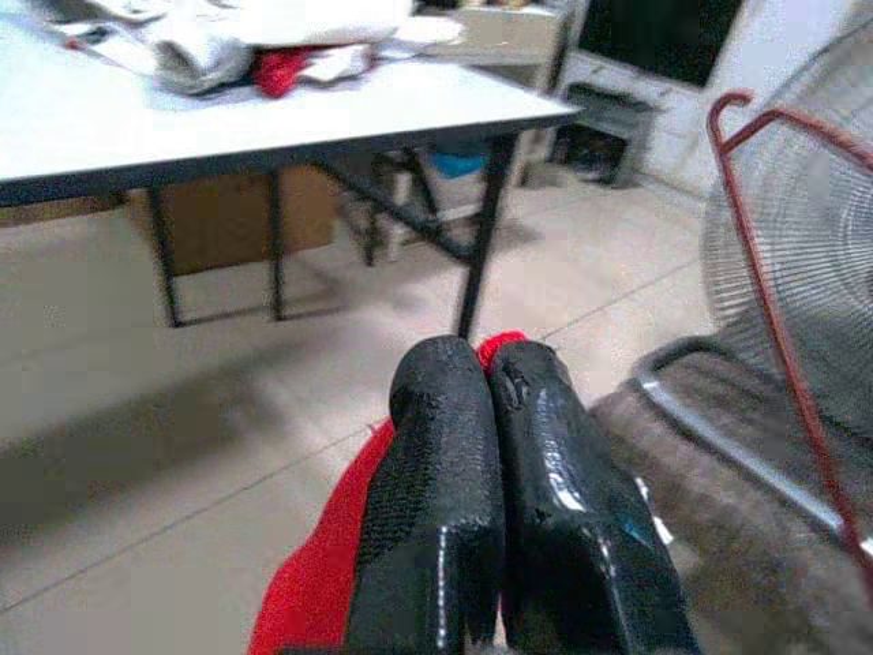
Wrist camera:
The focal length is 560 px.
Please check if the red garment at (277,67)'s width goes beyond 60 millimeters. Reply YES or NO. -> NO
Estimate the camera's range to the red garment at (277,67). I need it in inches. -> 20.4
